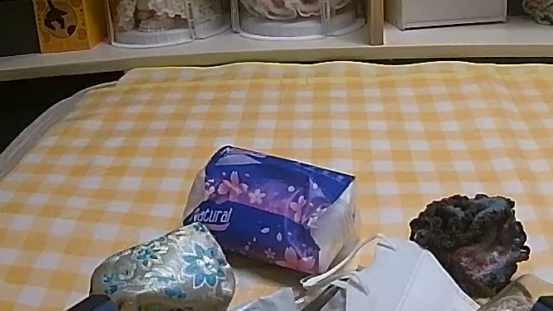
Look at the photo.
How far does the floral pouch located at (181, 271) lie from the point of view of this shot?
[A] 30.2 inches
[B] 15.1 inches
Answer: B
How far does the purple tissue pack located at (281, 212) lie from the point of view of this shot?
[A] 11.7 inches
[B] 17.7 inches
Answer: B
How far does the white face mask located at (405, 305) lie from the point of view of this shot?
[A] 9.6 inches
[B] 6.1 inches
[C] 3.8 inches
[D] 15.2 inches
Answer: D
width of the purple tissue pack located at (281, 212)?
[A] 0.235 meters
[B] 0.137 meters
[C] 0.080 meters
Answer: C
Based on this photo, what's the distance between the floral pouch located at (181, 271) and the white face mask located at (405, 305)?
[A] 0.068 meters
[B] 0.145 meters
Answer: B
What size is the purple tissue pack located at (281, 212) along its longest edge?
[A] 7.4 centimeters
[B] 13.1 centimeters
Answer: B
